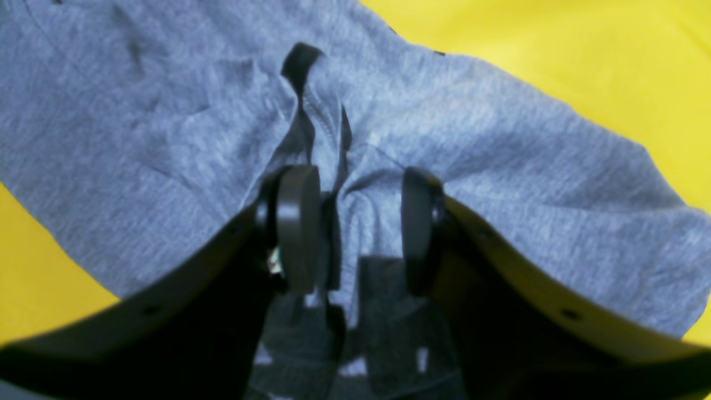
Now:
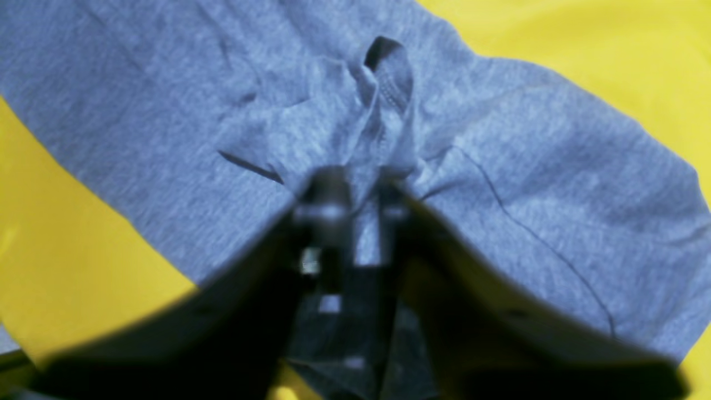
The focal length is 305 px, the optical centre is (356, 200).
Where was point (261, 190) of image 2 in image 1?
[187, 198]
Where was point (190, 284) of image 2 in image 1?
[115, 298]
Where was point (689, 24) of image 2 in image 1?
out of view
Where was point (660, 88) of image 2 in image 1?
[612, 73]
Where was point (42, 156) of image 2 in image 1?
out of view
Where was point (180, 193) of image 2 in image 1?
[103, 205]
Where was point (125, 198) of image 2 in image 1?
[47, 212]
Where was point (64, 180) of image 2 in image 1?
out of view
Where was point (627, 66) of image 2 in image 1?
[576, 51]
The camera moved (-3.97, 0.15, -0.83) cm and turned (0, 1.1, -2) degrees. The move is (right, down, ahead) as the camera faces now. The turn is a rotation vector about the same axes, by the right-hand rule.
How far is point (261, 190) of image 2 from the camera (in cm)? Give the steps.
In image 1: (187, 198)
Lens distortion: small
Corrected for the turn = (187, 198) rotated by (0, -1.1, 2) degrees = (179, 192)
Shift in x = 179 - 261 = -82 px
Pixels from centre = 179 - 356 = -177 px
Depth = (focal length * move right - pixels from centre * move ahead) / shift = (305 * (-3.97) - (-177) * (-0.83)) / (-82) = (-1210.85 - 146.91) / (-82) = -1357.76 / (-82) = 16.6 cm
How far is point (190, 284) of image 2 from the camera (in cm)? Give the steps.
In image 1: (115, 298)
Lens distortion: small
Corrected for the turn = (115, 298) rotated by (0, -1.1, 2) degrees = (102, 291)
Shift in x = 102 - 190 = -88 px
Pixels from centre = 102 - 356 = -254 px
Depth = (focal length * move right - pixels from centre * move ahead) / shift = (305 * (-3.97) - (-254) * (-0.83)) / (-88) = (-1210.85 - 210.82) / (-88) = -1421.67 / (-88) = 16.2 cm
